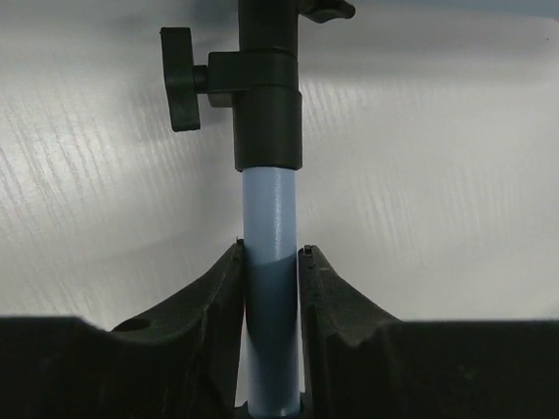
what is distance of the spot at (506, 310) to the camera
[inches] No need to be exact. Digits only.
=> 10
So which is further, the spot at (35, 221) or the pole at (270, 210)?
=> spot at (35, 221)
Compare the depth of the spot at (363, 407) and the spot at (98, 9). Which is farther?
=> spot at (98, 9)
